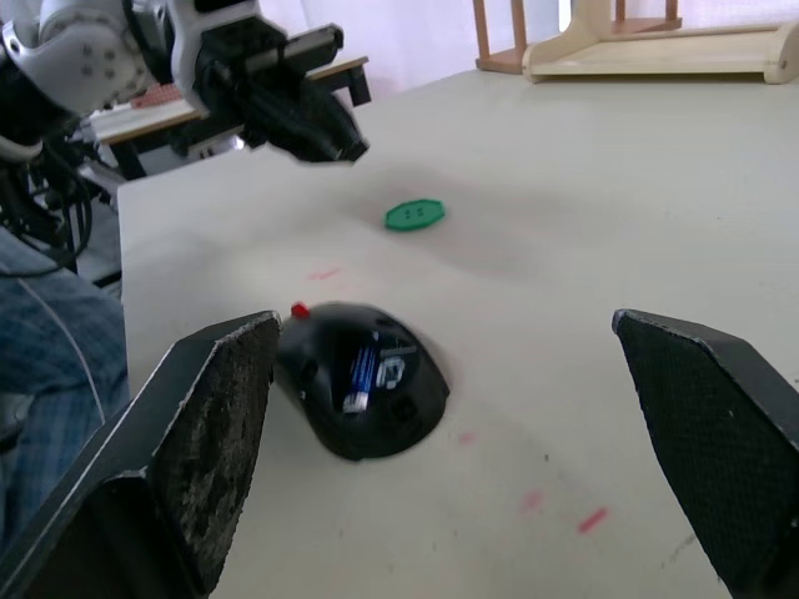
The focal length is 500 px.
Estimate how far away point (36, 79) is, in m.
0.28
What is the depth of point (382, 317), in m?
0.23
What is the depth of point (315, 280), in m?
0.33
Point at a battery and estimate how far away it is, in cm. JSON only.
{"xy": [363, 370], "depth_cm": 20.5}
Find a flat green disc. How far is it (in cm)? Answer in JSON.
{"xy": [412, 216], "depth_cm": 37.1}
